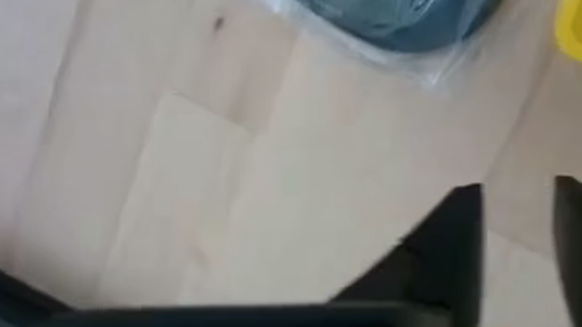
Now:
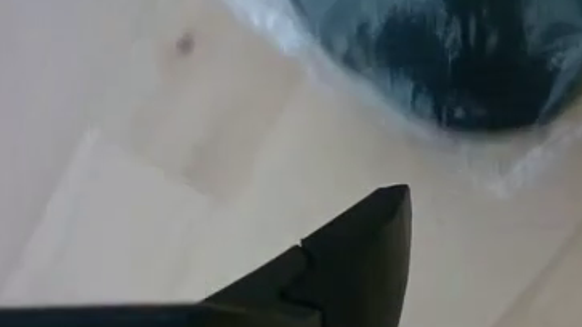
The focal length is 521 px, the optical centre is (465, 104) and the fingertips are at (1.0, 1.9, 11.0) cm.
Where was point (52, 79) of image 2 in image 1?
[136, 61]
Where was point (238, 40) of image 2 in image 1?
[252, 14]
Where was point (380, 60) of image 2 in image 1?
[342, 6]
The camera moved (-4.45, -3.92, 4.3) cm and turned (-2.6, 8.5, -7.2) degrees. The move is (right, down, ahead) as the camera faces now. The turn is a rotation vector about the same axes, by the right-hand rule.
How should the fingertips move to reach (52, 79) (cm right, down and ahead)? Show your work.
Match in image 1: (136, 61)
Lens distortion: small
With the camera's turn undone = (136, 61) rotated by (2.6, -8.5, 7.2) degrees = (24, -21)
Disparity in y = -21 − 79 = -100 px
Pixels from centre = -21 − 104 = -125 px
Depth = (focal length × move down − pixels from centre × move ahead) ÷ disparity = (521 × (-3.92) − (-125) × 4.3) ÷ (-100) = (-2042.32 − (-537.5)) ÷ (-100) = -1504.82 ÷ (-100) = 15.0 cm
Right of the camera ≈ -12.1 cm
Down from the camera ≈ -0.7 cm
Offset = (right, down, depth) − fingertips = (-12.1, -0.7, 15.0) − (1.0, 1.9, 11.0) = (-13.1, -2.6, 4.0) cm
Is that point where the fingertips would close? no
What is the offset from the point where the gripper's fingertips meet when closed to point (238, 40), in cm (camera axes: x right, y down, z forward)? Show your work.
Match in image 1: (252, 14)
Lens distortion: small
With the camera's turn undone = (252, 14) rotated by (2.6, -8.5, 7.2) degrees = (169, -52)
Disparity in y = -52 − 40 = -92 px
Pixels from centre = -52 − 104 = -156 px
Depth = (focal length × move down − pixels from centre × move ahead) ÷ disparity = (521 × (-3.92) − (-156) × 4.3) ÷ (-92) = (-2042.32 − (-670.8)) ÷ (-92) = -1371.52 ÷ (-92) = 14.9 cm
Right of the camera = (x − centre x) × depth ÷ focal length = (238 − 465) × 14.9 ÷ 521 = -6.5 cm
Down from the camera = (y − centre y) × depth ÷ focal length = (40 − 104) × 14.9 ÷ 521 = -1.8 cm
Offset = (right, down, depth) − fingertips = (-6.5, -1.8, 14.9) − (1.0, 1.9, 11.0) = (-7.5, -3.7, 3.9) cm
Is that point where the fingertips would close? no
